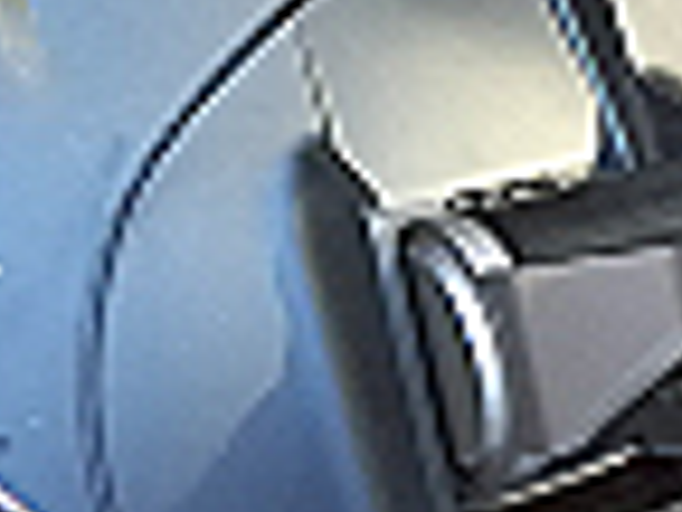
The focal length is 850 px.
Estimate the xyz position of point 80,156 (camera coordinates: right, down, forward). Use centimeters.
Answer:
(-11.4, -4.3, 37.9)

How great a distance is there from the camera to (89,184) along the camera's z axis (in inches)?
14.91

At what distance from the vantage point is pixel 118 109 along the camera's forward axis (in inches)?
15.20

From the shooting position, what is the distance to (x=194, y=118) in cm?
39.1

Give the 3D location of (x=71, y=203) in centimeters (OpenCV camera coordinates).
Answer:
(-11.7, -2.2, 37.6)

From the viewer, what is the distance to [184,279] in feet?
1.255

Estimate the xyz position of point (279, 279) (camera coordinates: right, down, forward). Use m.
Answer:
(-0.028, 0.011, 0.392)

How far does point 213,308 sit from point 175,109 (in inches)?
3.64

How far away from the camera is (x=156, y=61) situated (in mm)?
394

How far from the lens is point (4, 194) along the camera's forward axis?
0.370 meters

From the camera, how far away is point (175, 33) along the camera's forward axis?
39.9 centimetres

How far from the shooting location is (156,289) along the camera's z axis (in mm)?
379

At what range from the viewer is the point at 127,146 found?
15.15 inches
